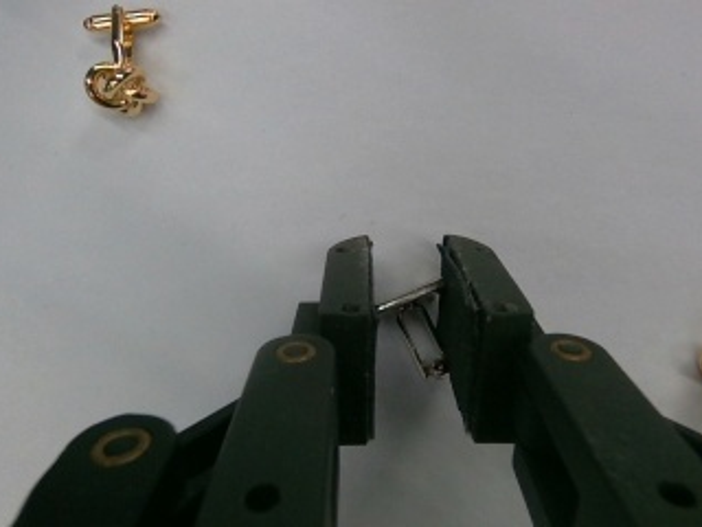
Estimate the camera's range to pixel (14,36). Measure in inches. ~4.9 inches
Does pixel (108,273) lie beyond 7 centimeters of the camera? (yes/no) yes
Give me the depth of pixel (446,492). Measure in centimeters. ~10.6 centimeters
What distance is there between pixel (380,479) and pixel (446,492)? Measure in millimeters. ~15 millimeters
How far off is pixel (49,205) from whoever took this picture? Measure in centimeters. ~11.9 centimeters
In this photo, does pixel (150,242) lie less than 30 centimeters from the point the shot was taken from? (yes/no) yes
